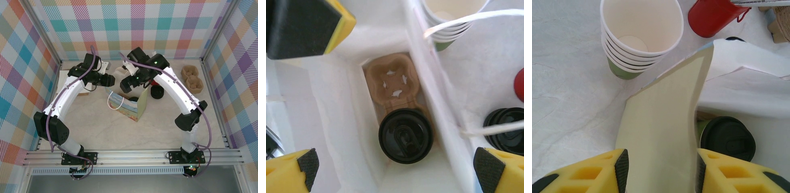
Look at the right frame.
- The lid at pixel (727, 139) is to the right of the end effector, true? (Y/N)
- Y
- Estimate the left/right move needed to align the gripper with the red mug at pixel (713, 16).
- right by 11.4 cm
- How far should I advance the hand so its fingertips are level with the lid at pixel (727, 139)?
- 11.2 cm
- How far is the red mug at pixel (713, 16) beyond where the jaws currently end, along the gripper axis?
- 30.1 cm
